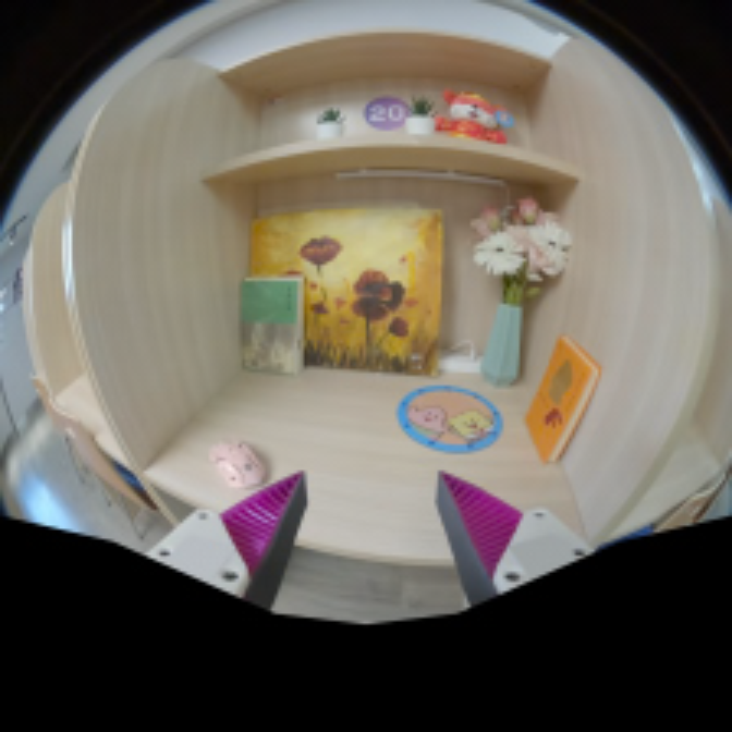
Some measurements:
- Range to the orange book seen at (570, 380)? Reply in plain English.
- 37.7 cm from the camera.
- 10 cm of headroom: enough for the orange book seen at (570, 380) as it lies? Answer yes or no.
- No.
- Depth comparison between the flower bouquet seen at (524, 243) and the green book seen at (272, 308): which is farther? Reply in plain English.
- Farther: the green book
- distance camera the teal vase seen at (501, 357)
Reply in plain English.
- About 59.5 cm from the camera.
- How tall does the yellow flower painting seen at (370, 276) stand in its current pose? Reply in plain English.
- It stands 37.7 cm high.
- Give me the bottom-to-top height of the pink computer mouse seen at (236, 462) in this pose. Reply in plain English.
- Its top is 4.3 cm up.
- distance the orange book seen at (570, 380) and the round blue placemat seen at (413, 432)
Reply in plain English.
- That's roughly 29.5 cm.
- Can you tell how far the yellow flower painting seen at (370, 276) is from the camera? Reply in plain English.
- I'd estimate 64.4 cm.
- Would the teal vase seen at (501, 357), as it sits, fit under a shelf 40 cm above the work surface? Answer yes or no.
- Yes.
